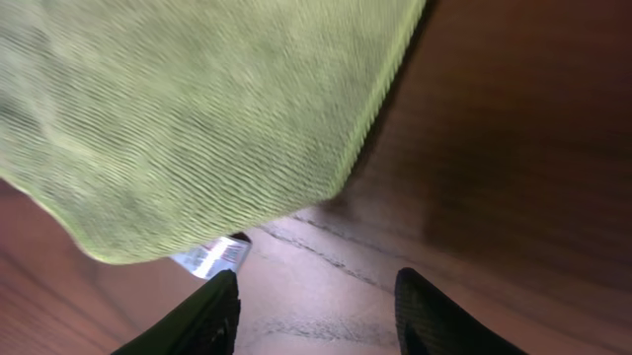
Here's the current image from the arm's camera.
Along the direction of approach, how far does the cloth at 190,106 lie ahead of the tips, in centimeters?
5.7 cm
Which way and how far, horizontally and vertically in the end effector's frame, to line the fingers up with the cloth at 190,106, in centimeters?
5.0 cm left, then 4.3 cm up
